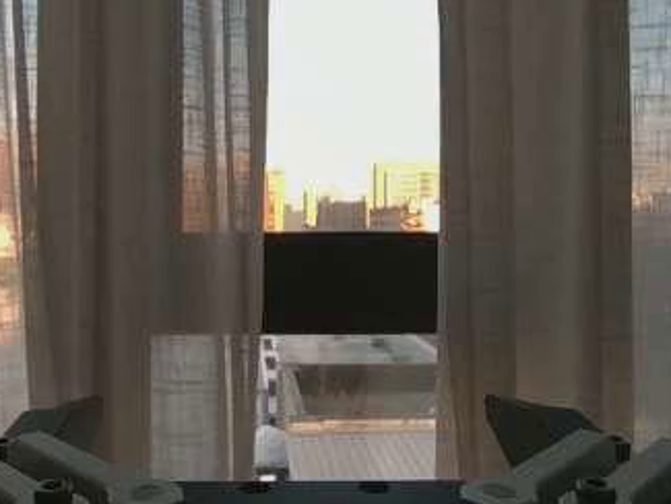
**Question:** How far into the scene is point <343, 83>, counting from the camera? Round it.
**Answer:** Depth: 2.77 meters.

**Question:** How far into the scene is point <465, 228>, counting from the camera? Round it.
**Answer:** Depth: 2.61 meters.

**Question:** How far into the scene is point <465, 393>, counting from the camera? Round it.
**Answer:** Depth: 2.57 meters.

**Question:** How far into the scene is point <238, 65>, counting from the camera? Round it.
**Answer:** Depth: 2.71 meters.

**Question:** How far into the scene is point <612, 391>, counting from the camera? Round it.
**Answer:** Depth: 2.64 meters.

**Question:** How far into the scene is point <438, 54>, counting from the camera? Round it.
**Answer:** Depth: 2.64 meters.

